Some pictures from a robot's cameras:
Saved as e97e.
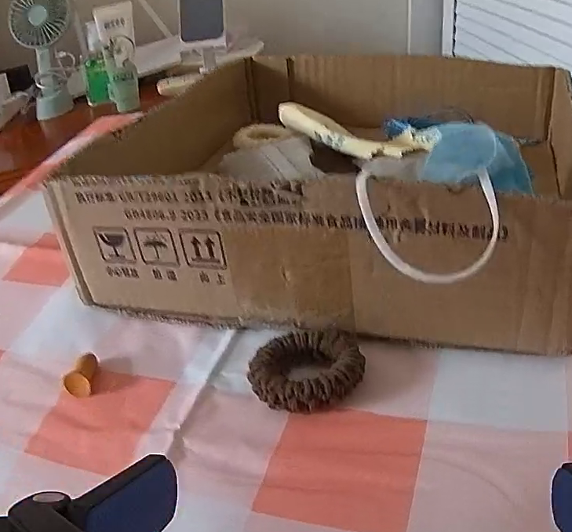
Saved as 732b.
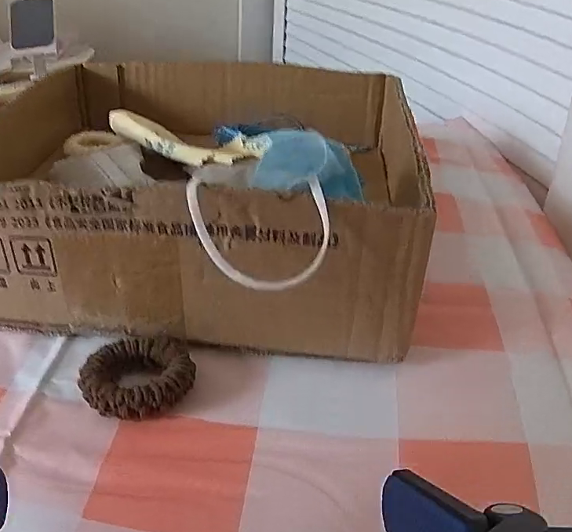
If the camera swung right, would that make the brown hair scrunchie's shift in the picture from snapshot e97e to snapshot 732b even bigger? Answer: Yes
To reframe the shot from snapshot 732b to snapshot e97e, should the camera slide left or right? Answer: Left
